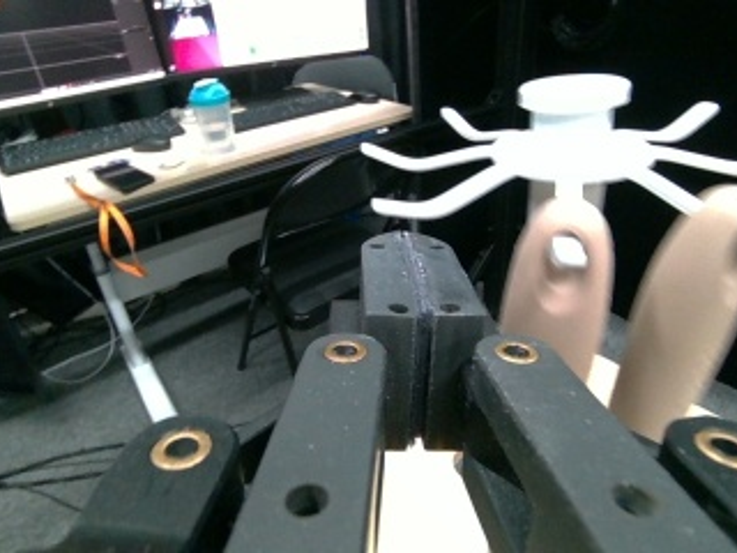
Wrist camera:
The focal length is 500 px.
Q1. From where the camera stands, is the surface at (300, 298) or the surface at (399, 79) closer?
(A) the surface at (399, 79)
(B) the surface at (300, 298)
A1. B

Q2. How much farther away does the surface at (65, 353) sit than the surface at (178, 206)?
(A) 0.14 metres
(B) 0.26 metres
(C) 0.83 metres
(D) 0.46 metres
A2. C

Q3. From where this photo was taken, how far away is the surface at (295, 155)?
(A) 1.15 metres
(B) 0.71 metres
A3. A

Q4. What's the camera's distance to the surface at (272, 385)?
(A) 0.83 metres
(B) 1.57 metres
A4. B

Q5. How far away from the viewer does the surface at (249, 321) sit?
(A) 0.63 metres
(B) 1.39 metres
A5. B

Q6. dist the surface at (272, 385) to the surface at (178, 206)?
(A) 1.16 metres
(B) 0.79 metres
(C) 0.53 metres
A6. B

